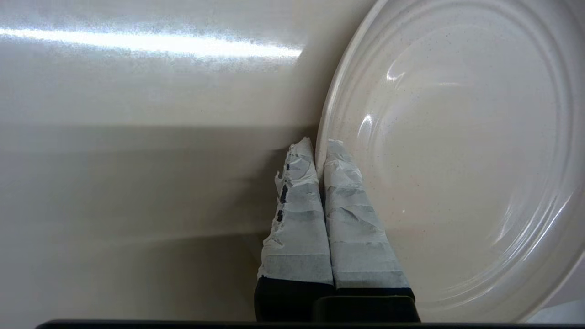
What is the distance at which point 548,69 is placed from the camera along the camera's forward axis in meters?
0.176

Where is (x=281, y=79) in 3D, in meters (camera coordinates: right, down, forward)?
(-0.007, -0.037, 0.128)

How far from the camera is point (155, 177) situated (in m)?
0.117

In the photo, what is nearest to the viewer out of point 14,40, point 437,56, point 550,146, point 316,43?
point 14,40

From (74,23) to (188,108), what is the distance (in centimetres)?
4.5

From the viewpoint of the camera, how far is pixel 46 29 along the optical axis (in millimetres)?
94

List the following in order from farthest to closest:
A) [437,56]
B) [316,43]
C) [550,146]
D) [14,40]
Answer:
[550,146] → [437,56] → [316,43] → [14,40]

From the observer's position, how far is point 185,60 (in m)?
0.111

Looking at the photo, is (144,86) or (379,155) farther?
(379,155)

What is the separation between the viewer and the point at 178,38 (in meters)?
0.109

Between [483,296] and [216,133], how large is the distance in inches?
8.04

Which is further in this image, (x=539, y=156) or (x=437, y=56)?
(x=539, y=156)

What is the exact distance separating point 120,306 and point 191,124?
85mm

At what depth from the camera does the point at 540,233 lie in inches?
8.08

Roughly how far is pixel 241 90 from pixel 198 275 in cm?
8.6

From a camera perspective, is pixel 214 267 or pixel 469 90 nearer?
pixel 214 267

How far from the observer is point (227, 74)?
0.118m

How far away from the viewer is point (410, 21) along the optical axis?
0.142 m

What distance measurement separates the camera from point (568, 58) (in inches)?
6.85

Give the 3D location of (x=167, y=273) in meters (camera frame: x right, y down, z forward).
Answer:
(-0.058, 0.048, 0.130)

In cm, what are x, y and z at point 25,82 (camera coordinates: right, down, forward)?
(-9.0, -2.8, 9.6)

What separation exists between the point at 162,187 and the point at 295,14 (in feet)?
0.291

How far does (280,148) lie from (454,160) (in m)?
0.112
